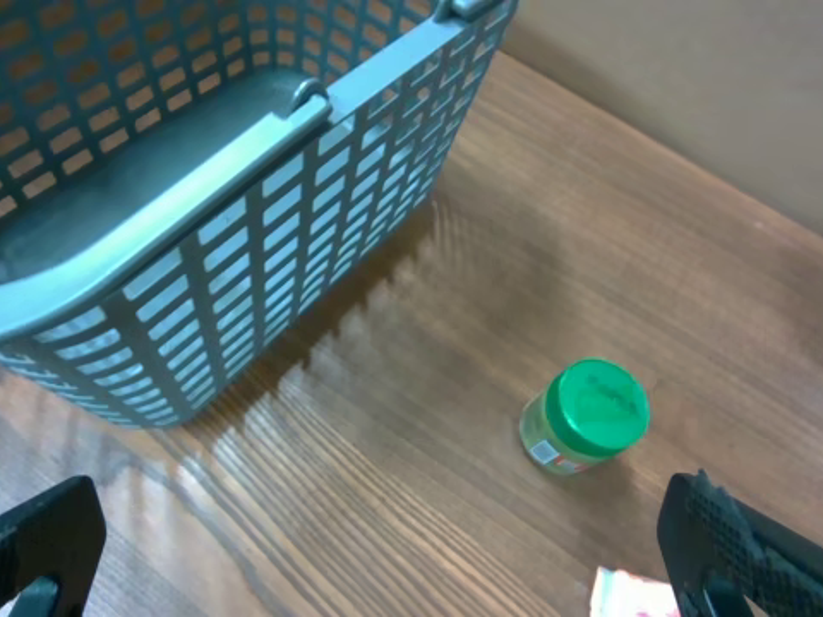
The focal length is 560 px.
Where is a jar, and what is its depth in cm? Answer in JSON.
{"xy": [585, 419], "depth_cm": 37.4}
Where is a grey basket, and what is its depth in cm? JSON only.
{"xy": [129, 165], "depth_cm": 50.6}
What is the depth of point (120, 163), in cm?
50.5
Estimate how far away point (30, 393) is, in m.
0.42
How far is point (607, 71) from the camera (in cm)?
63.6
